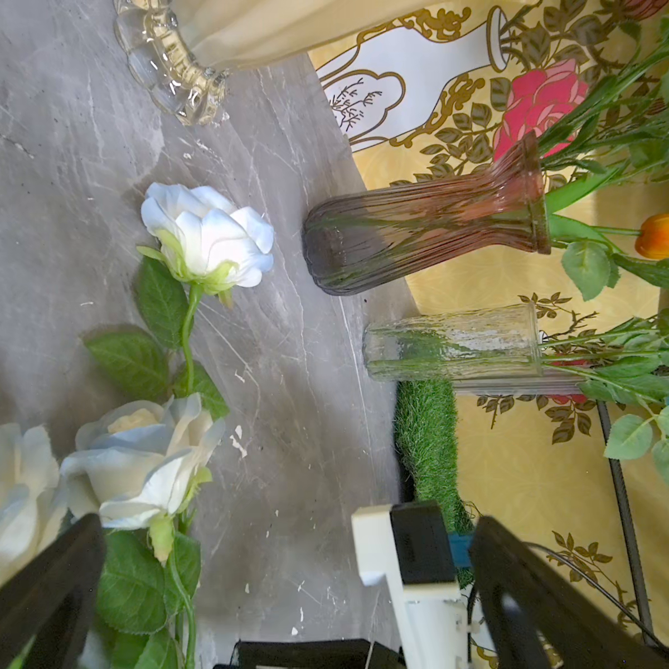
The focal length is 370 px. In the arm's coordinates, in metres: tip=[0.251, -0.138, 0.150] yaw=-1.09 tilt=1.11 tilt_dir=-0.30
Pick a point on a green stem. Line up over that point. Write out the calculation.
Green stem: pixel (195, 286)
Where the gripper would land: (76, 490)
Offset right in the picture ≈ 0.071 m
Offset up in the picture ≈ 0.104 m
Picture right, in the arm's axes = (cos(yaw), sin(yaw)) = (cos(-1.09), sin(-1.09)) = (0.462, -0.887)
Picture up, in the arm's axes = (-sin(yaw), cos(yaw)) = (0.887, 0.462)
Move = offset right × picture right + offset up × picture up = 0.071 × (0.462, -0.887) + 0.104 × (0.887, 0.462) = (0.125, -0.015) m
New position = tip + move = (0.251, -0.138) + (0.125, -0.015) = (0.376, -0.153) m
Length of the move = √(0.125² + (-0.015)²) = 0.126 m
Already lined up (within 0.02 m)? 0.126 ≥ 0.02, so no
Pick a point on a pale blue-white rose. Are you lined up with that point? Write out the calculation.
Pale blue-white rose: pixel (217, 240)
Where the gripper would land: (76, 490)
Offset right in the picture ≈ 0.062 m
Offset up in the picture ≈ 0.123 m
Picture right, in the arm's axes = (cos(yaw), sin(yaw)) = (cos(-1.09), sin(-1.09)) = (0.462, -0.887)
Picture up, in the arm's axes = (-sin(yaw), cos(yaw)) = (0.887, 0.462)
Move = offset right × picture right + offset up × picture up = 0.062 × (0.462, -0.887) + 0.123 × (0.887, 0.462) = (0.138, 0.002) m
New position = tip + move = (0.251, -0.138) + (0.138, 0.002) = (0.389, -0.136) m
Length of the move = √(0.138² + 0.002²) = 0.138 m
Lined up (within 0.02 m)? 0.138 ≥ 0.02, so no
